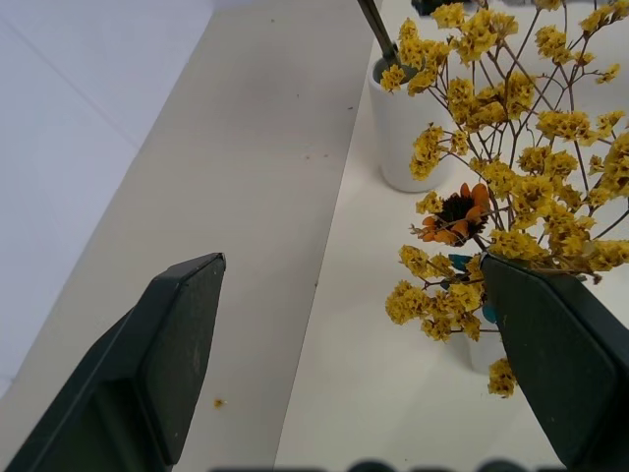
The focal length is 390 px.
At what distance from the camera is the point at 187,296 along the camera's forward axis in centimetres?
7.7

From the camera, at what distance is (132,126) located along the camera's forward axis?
26.17 inches

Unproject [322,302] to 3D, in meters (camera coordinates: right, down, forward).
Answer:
(0.009, 0.068, 0.413)

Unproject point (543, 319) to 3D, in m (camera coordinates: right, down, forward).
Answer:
(0.046, 0.016, 0.076)

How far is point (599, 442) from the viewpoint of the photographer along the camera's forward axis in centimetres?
6.4

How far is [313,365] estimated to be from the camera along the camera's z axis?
382 millimetres

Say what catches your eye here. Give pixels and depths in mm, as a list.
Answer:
- yellow blooms (518, 93): 131 mm

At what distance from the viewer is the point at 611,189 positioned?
107 mm

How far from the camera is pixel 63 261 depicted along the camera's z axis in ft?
1.84

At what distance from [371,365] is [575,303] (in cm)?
31.1

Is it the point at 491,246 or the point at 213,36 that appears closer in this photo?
the point at 491,246

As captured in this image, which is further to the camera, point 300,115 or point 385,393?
point 300,115

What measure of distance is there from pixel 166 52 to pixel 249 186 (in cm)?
38.6

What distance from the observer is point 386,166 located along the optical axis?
420 mm

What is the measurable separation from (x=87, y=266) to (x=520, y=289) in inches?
24.91

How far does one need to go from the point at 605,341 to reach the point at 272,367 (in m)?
0.37

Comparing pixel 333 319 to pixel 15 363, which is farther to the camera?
pixel 15 363

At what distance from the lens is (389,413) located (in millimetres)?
335
